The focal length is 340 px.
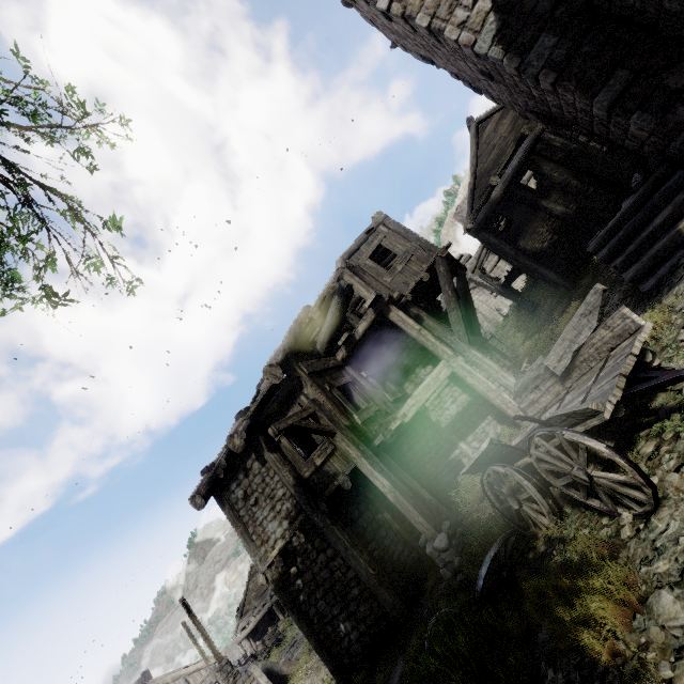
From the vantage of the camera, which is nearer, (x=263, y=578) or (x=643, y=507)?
(x=643, y=507)

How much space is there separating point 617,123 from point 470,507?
9.39 m

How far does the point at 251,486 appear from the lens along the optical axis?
998 centimetres

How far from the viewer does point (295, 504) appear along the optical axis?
9.16 metres

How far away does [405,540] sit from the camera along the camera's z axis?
9594 mm

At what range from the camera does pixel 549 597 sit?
3.52 meters

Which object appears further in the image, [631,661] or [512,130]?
[512,130]

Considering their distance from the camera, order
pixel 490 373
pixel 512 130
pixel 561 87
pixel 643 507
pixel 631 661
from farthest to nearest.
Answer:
pixel 512 130, pixel 490 373, pixel 561 87, pixel 643 507, pixel 631 661

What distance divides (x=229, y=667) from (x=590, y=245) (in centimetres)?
2313

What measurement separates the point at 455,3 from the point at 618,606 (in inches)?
432

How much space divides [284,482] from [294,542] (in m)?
1.59

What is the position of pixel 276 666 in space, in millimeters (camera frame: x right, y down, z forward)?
(-3183, 15708, 16562)

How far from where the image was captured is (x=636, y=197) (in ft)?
27.4

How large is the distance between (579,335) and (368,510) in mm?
7458

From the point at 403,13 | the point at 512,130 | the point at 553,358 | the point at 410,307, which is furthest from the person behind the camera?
the point at 512,130

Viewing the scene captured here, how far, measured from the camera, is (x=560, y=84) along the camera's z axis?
279 inches

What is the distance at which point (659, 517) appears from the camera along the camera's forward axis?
3205mm

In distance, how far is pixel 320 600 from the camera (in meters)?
8.82

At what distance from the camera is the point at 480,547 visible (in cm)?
572

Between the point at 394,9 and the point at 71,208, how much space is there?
10.2 meters

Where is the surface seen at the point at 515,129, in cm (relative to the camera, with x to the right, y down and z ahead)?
(879, -1074, 1731)

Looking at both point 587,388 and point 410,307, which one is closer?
point 587,388

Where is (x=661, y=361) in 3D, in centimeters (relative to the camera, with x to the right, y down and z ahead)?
(453, 28, 485)
